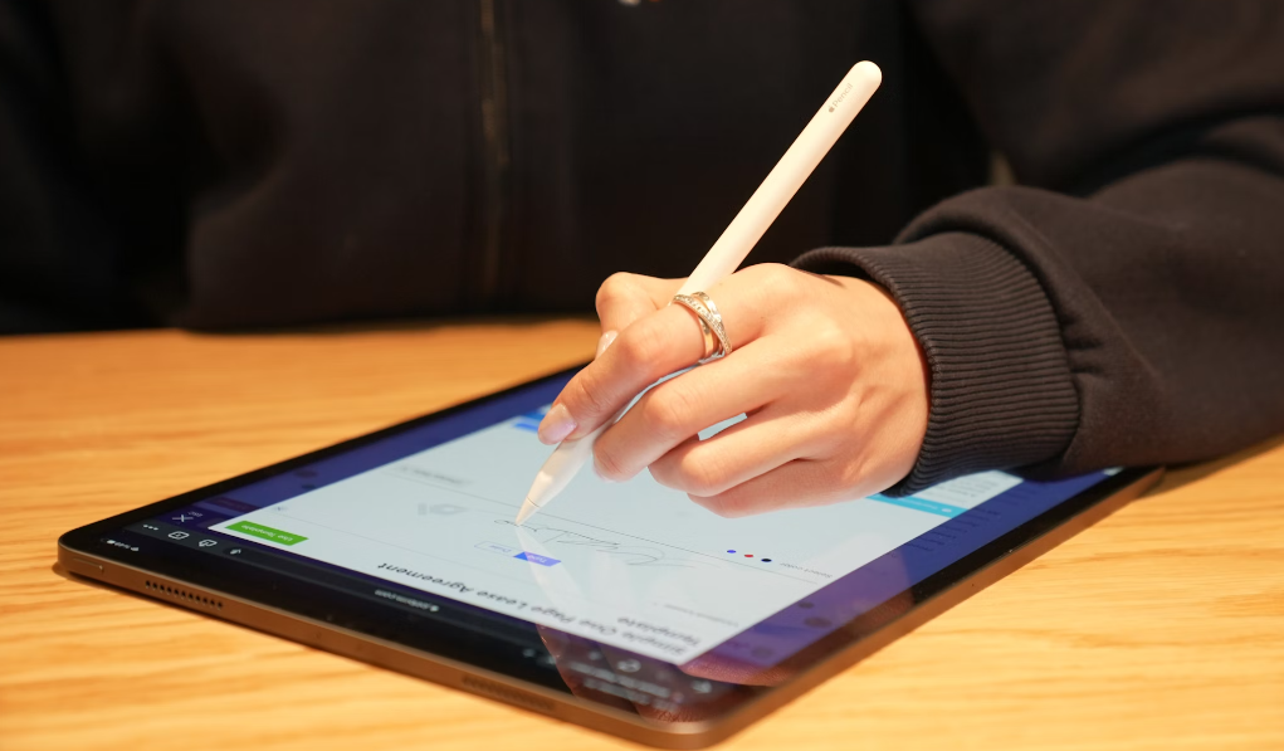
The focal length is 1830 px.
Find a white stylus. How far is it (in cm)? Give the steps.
Position in the image: (733, 245)
Endpoints: (517, 522), (872, 64)
Span in the image = √((872 - 517)² + (522 - 64)²) = 579 px
True span ≈ 16.2 cm
Distance from the camera = focal length × true span / span in the image = 1830 × 16.2 / 579 = 51.2 cm
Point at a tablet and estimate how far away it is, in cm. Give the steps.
Position in the image: (575, 570)
Endpoints: (59, 555), (1138, 493)
Span in the image = √((1138 - 59)² + (555 - 493)²) = 1081 px
True span ≈ 28.6 cm
Distance from the camera = focal length × true span / span in the image = 1830 × 28.6 / 1081 = 48.4 cm
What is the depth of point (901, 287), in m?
0.544
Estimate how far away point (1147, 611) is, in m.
0.483
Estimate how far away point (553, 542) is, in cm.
50.0
